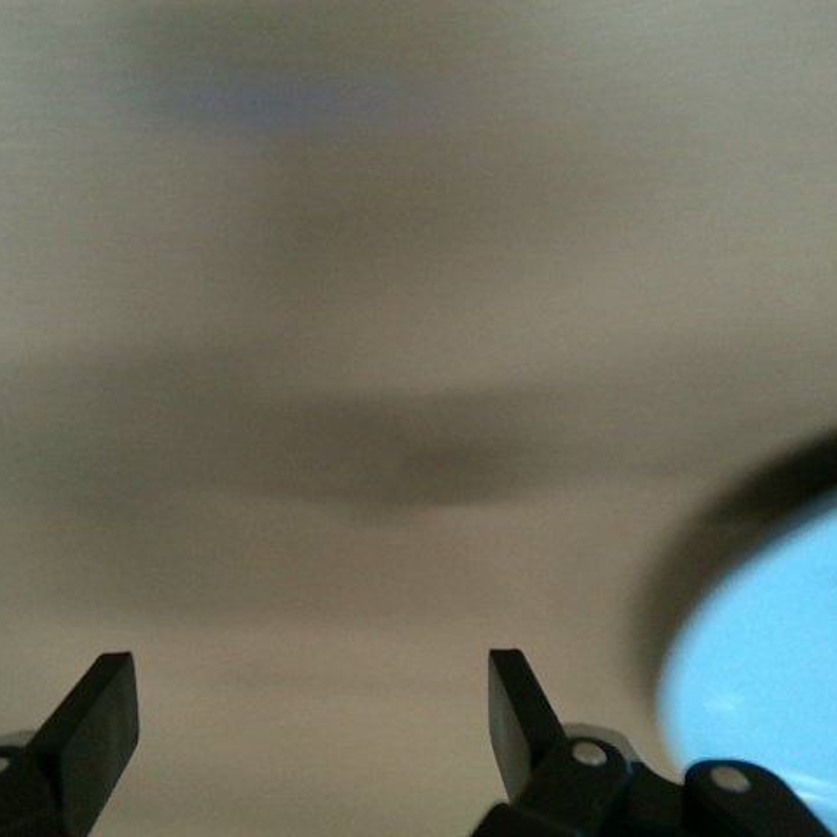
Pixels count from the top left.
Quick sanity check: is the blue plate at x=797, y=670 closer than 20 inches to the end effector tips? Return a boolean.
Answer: True
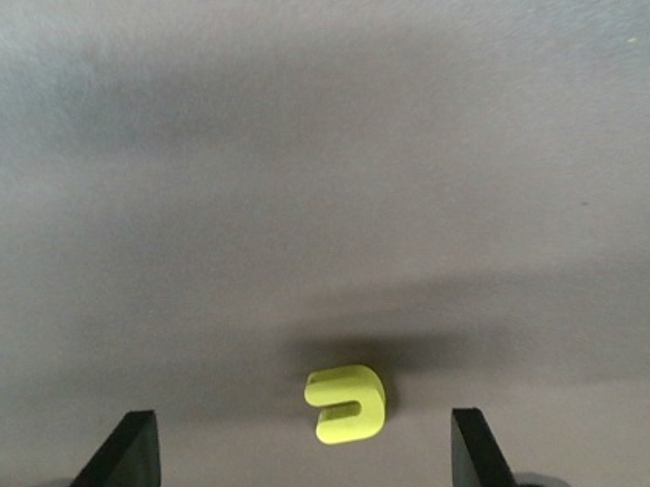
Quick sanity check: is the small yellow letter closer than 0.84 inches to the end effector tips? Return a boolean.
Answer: False
